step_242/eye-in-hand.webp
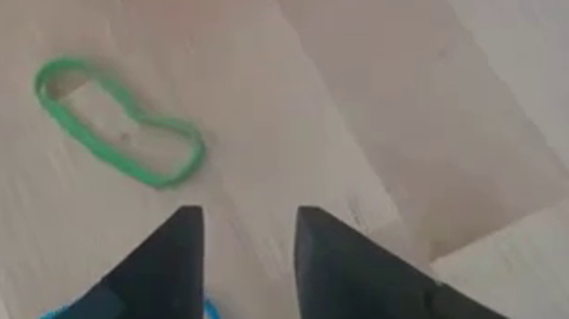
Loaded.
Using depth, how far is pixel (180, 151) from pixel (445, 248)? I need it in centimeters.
9.2 cm

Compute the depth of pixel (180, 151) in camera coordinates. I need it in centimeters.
21.1 cm

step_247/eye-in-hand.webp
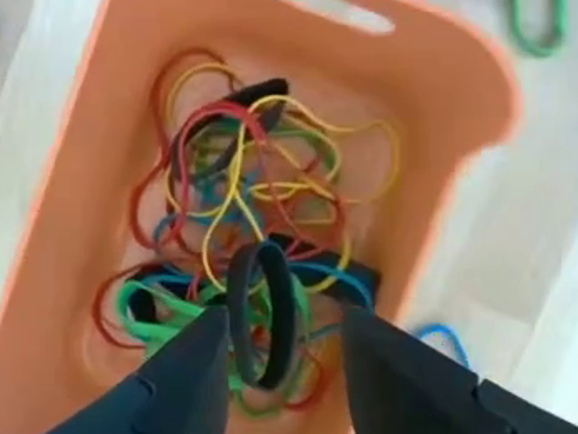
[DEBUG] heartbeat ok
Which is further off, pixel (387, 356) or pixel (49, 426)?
pixel (49, 426)

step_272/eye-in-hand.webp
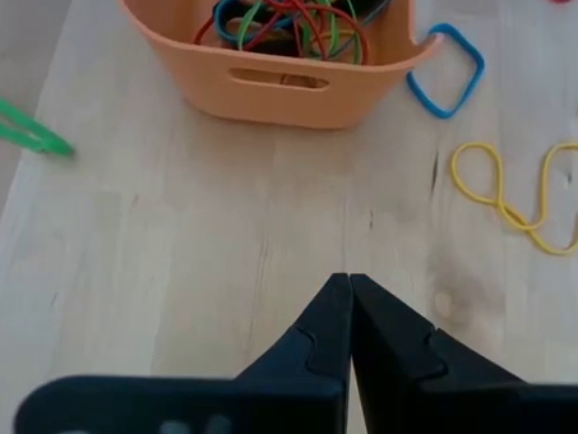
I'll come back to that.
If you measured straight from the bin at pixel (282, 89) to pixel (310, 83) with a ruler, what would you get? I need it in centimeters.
1.4 cm

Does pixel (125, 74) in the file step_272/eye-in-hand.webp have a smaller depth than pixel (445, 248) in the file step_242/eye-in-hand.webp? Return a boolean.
false

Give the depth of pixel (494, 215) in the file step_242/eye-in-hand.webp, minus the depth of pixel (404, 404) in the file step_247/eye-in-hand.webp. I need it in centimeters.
11.2 cm

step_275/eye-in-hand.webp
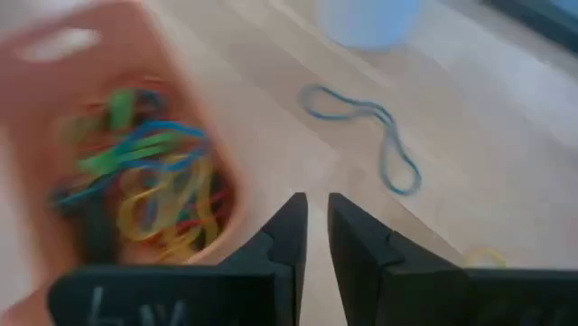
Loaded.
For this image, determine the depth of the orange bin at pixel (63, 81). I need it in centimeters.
22.4 cm

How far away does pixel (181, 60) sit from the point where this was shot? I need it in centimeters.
29.6 cm

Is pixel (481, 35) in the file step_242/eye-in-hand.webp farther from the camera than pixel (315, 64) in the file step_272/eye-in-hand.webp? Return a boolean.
true

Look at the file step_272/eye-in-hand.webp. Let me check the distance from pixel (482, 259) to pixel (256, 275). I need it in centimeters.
12.9 cm

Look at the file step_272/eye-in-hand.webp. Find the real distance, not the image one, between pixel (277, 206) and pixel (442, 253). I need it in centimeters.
9.8 cm

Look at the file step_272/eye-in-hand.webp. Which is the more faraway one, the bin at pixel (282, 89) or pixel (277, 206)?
pixel (277, 206)

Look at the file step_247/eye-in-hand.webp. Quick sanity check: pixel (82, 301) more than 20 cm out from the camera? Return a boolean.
true

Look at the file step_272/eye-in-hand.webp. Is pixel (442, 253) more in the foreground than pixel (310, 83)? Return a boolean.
false

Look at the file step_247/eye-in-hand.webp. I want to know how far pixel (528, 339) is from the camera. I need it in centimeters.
27.4 cm

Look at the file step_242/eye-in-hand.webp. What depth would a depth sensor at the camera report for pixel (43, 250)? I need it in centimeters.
21.2 cm

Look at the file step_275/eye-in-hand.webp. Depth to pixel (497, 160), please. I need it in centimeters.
25.9 cm

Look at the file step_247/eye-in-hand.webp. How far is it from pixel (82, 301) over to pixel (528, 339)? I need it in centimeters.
21.5 cm

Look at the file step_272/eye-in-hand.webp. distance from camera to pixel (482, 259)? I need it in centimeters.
23.5 cm

